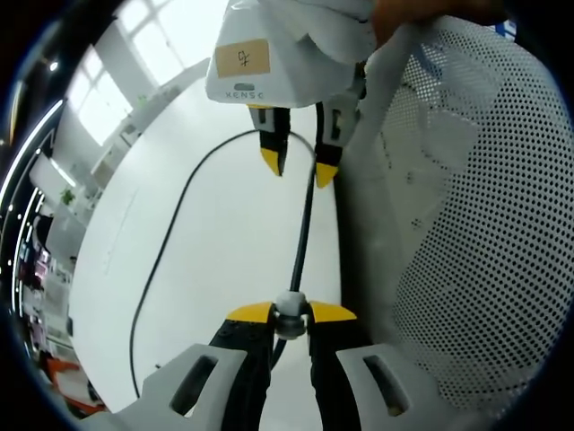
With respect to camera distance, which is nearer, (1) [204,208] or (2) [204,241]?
(2) [204,241]

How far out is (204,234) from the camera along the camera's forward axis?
0.269 m

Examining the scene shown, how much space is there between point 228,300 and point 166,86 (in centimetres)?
283.7

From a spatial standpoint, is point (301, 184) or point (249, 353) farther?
point (301, 184)

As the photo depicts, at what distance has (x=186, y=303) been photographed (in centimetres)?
21.6

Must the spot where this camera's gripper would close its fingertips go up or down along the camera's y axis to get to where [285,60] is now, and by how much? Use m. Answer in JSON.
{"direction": "up", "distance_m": 0.111}

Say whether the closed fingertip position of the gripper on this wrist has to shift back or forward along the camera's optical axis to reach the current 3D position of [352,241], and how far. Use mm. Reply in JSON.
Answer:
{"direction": "forward", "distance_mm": 102}

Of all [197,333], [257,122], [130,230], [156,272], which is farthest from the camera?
[130,230]

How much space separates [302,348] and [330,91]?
20.5 centimetres

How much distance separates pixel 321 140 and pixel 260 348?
0.142 meters

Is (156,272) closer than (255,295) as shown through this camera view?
No

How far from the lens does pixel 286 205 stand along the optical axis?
25.2 cm

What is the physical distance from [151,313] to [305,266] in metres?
0.269

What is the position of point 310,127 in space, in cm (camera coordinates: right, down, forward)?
(3.9, -17.3, 33.1)

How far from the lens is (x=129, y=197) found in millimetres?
450

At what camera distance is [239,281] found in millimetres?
215

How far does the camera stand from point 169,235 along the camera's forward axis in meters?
0.293

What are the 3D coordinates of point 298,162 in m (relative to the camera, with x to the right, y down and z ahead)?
(0.013, -0.086, 0.288)

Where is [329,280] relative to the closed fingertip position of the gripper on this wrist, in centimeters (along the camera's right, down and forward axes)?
(3.8, 0.7, 7.2)

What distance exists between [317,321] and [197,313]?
0.638 ft

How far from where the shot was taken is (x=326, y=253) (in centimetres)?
20.3

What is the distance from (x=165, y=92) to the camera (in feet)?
5.498

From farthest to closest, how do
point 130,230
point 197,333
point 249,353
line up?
point 130,230 > point 197,333 > point 249,353

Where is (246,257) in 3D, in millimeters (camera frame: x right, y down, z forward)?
(-55, 49, 229)

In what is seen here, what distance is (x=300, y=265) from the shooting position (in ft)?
0.409

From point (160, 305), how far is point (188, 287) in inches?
2.82

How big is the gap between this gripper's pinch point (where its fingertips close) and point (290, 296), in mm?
14
